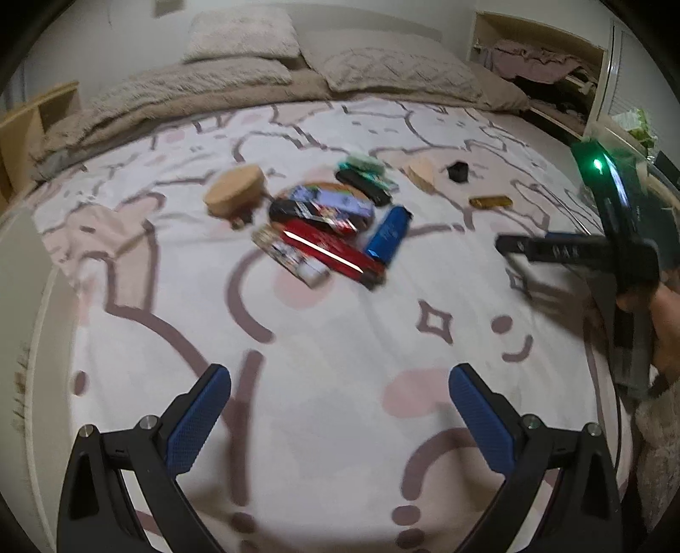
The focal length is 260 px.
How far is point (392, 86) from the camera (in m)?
0.62
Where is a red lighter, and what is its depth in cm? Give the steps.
Position in the image: (301, 235)
Opposite edges: (285, 225), (383, 281)
Size in pixels = √((383 − 285)² + (281 − 225)²) = 113 px
Real size ≈ 8.3 cm
Distance = focal length × real size / size in pixels = 260 × 8.3 / 113 = 19.1 cm
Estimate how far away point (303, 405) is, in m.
0.13
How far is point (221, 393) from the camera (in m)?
0.10
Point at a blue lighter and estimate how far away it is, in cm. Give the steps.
Position in the image: (393, 229)
Opposite edges: (379, 227), (401, 240)
Size in pixels = √((401 − 379)² + (240 − 227)²) = 26 px
Real size ≈ 2.1 cm
Distance = focal length × real size / size in pixels = 260 × 2.1 / 26 = 21.0 cm
